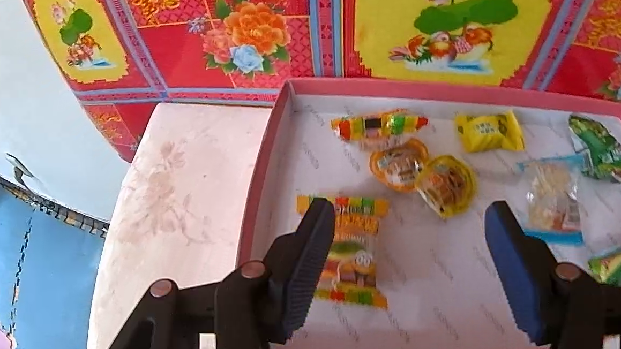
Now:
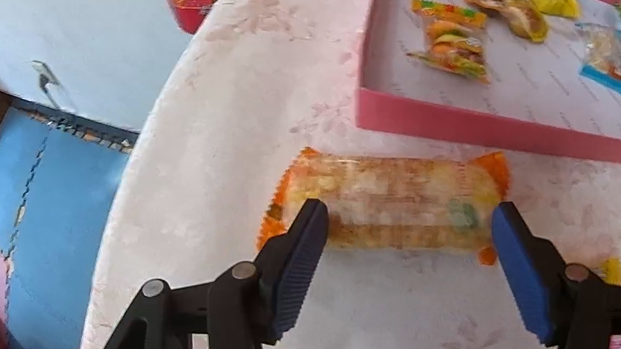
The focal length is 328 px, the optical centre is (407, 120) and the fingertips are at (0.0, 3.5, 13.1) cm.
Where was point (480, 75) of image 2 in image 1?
[372, 298]
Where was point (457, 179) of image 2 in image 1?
out of view
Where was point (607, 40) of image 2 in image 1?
[553, 188]
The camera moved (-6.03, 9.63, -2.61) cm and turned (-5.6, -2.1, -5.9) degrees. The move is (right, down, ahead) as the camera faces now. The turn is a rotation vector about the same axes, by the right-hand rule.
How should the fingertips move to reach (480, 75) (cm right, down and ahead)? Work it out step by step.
Match in image 1: (372, 298)
Lens distortion: too large to triangulate
Depth ≈ 18.1 cm
Right of the camera = (x - centre x) · depth / focal length = (480 - 407) · 18.1 / 328 = 4.0 cm
Down from the camera = (y - centre y) · depth / focal length = (75 - 120) · 18.1 / 328 = -2.5 cm
Offset = (right, down, depth) - fingertips = (4.0, -2.5, 18.1) - (0.0, 3.5, 13.1) = (4.0, -6.0, 5.0) cm
Would the fingertips close on that exact spot? no
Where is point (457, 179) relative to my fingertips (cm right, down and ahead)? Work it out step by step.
Match in image 1: out of view, so can't triangulate
Depth ≈ 13.8 cm
Right of the camera = (x - centre x) · depth / focal length = (457 - 407) · 13.8 / 328 = 2.1 cm
Down from the camera = (y - centre y) · depth / focal length = (179 - 120) · 13.8 / 328 = 2.5 cm
Offset = (right, down, depth) - fingertips = (2.1, 2.5, 13.8) - (0.0, 3.5, 13.1) = (2.1, -1.0, 0.7) cm
Would the fingertips close on that exact spot? maybe
